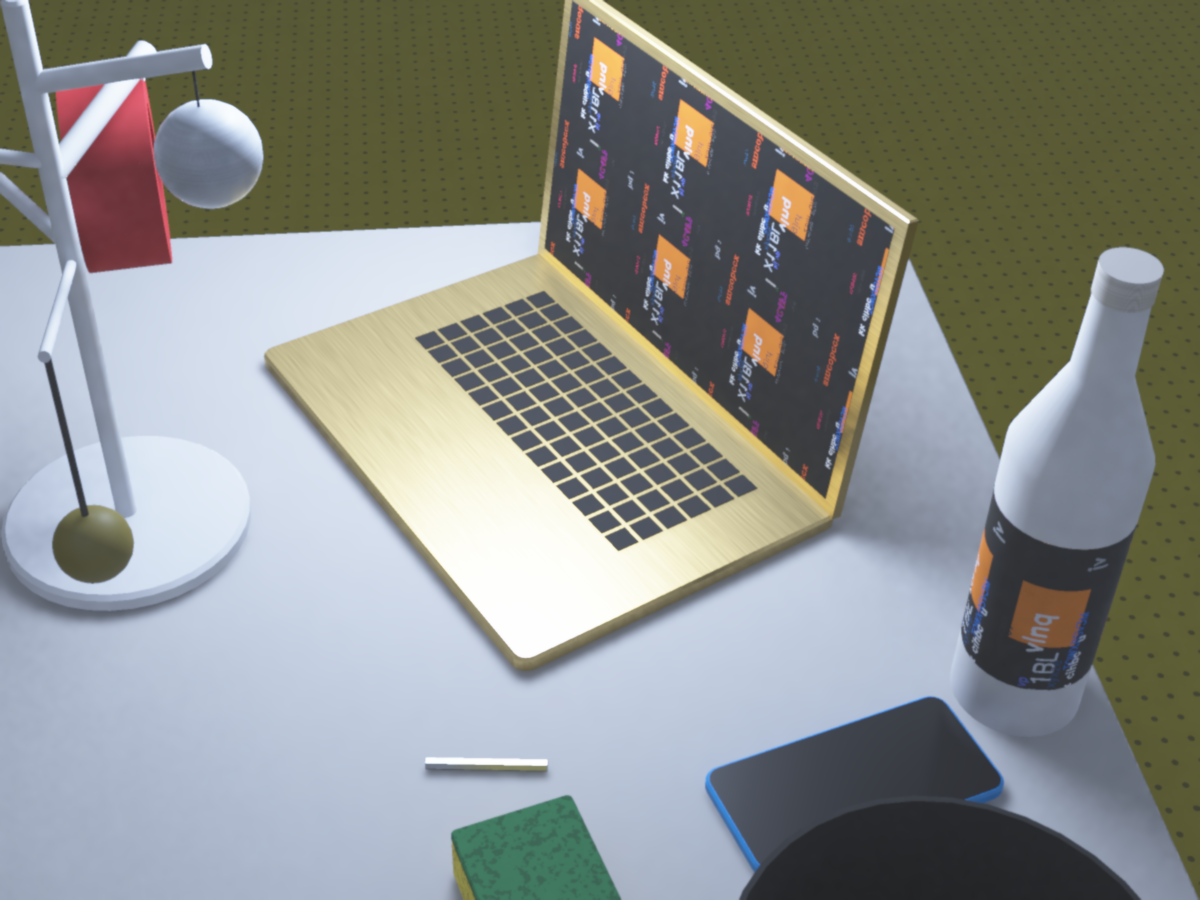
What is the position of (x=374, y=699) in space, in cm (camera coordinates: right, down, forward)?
(-13.1, 14.5, 97.4)

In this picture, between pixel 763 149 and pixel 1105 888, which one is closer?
pixel 1105 888

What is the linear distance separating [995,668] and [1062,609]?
63 millimetres

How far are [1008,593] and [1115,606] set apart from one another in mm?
1548

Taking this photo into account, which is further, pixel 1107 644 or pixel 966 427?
pixel 1107 644

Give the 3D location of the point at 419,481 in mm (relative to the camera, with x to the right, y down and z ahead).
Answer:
(-119, 21, 1101)

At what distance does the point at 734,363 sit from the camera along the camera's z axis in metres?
1.13

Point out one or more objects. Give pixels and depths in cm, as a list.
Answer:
- phone (850,773): 93.1 cm

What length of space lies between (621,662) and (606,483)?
147 millimetres

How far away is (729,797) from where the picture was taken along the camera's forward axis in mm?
917

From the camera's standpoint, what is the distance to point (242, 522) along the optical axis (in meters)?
1.07

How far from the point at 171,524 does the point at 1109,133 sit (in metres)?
2.73

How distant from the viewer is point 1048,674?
0.93 meters

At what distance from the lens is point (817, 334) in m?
1.05

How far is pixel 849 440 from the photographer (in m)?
1.05

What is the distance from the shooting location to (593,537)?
1064 mm

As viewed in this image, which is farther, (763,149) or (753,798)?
(763,149)

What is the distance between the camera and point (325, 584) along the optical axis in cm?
104.4
